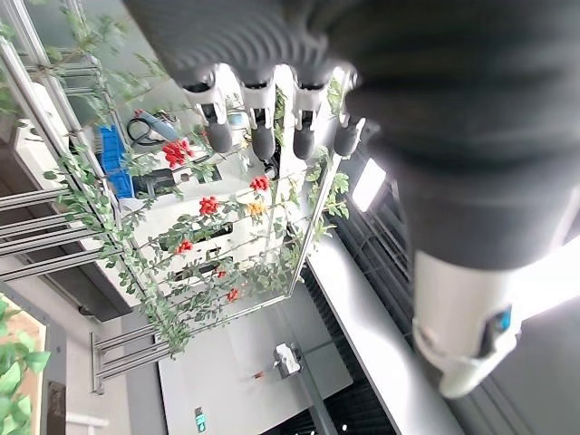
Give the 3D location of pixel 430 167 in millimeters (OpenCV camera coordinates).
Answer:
(29, -14, 61)

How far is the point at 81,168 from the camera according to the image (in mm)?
916

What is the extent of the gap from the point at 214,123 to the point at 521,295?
0.141 metres

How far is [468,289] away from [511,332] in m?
0.024

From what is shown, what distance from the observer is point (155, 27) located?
0.223 feet

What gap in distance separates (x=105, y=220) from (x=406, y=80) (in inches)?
46.88

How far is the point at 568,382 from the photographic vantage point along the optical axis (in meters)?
1.833

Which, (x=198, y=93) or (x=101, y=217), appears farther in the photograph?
(x=101, y=217)

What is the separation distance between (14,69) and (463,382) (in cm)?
101.6

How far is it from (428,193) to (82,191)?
3.732 feet

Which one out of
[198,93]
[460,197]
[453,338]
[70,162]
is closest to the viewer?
[460,197]

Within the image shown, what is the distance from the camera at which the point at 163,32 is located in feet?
0.226

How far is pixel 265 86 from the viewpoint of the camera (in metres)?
0.121

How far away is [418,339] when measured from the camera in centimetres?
9.2

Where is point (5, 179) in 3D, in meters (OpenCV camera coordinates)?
(-1.448, -0.269, 1.405)

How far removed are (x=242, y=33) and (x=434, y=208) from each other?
0.062m

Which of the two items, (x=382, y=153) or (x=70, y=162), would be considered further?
(x=70, y=162)

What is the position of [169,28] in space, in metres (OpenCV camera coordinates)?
(-0.030, -0.049, 0.068)

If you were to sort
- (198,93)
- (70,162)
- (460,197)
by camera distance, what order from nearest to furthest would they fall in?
(460,197), (198,93), (70,162)

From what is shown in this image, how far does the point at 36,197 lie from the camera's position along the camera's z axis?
1.110 metres

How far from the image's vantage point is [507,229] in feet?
0.190

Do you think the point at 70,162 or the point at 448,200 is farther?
the point at 70,162

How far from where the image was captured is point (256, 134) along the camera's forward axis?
17.9 cm
